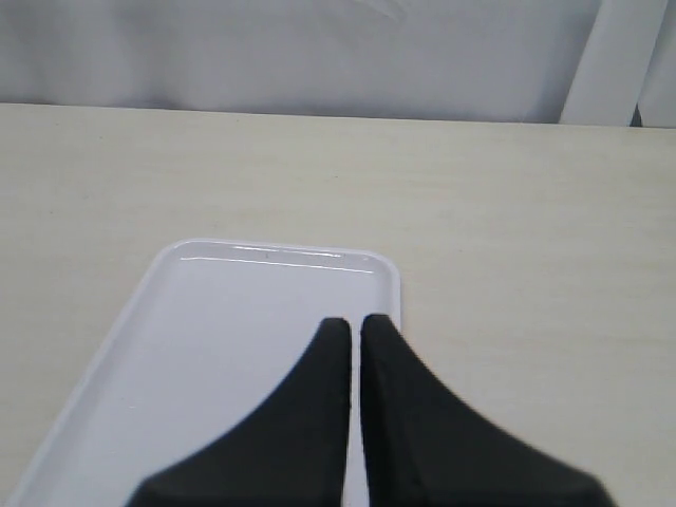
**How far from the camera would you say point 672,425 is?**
302 mm

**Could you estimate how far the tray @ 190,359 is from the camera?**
332 mm

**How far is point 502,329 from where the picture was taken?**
360 mm

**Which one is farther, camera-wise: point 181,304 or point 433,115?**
point 433,115

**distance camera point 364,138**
619 mm

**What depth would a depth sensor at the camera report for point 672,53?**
598 mm

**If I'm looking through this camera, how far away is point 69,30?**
649 mm

